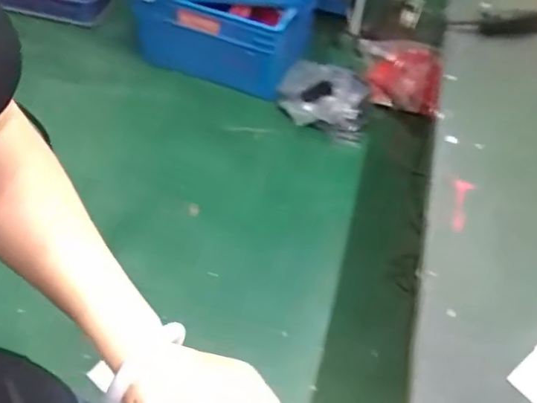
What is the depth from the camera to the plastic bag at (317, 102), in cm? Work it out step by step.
Edges: (277, 89), (366, 119)
True size across the line of sight: about 31.0 cm
Apparent size = sqrt((366 - 277)^2 + (119 - 89)^2) = 94 px
Focal length: about 570 px
Depth = focal length * true size / apparent size = 570 * 31.0 / 94 = 188.0 cm
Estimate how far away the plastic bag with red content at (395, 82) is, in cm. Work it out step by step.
Edges: (363, 76), (442, 76)
True size across the line of sight: about 26.0 cm
Apparent size = 442 - 363 = 79 px
Depth = focal length * true size / apparent size = 570 * 26.0 / 79 = 187.6 cm
